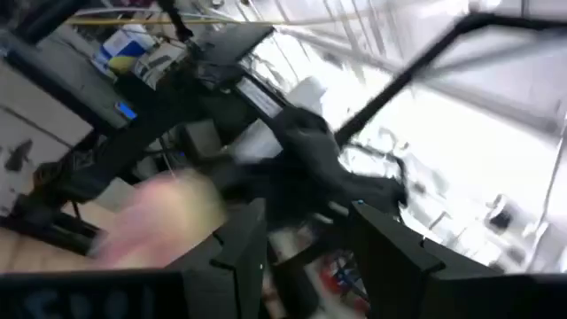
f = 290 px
Operator: Of the two, point <421, 180> and point <441, 64>, which one is farther back? Format: JSON
Robot: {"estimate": "point <421, 180>"}
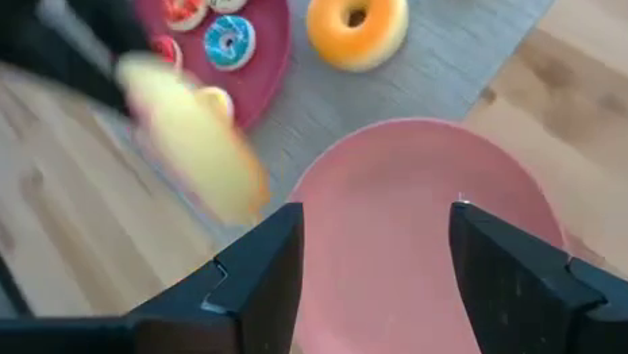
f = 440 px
Operator: Of the two, point <611, 52> and point <596, 310>, which one is farther back? Format: JSON
Robot: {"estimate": "point <611, 52>"}
